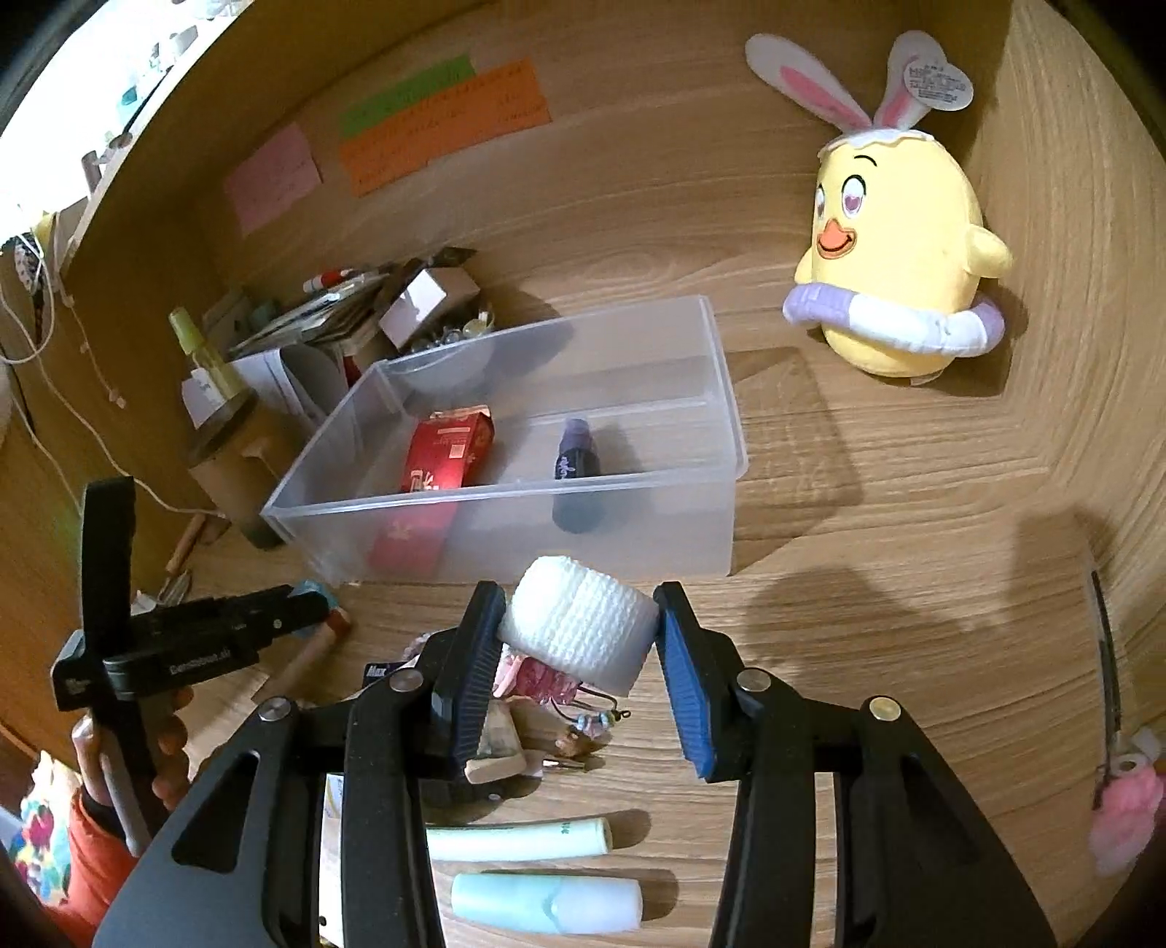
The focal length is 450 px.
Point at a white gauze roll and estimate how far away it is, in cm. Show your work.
Position in the image: (573, 617)
Endpoints: (515, 592), (646, 652)
Span in the image = √((646 − 515)² + (652 − 592)²) = 144 px
True span ≈ 3.4 cm
Depth = focal length × true span ÷ span in the image = 450 × 3.4 ÷ 144 = 10.6 cm
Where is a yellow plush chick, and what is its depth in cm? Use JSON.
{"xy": [901, 232], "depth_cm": 17.5}
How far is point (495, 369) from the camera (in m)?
0.318
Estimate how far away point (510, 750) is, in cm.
14.8
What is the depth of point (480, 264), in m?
0.388
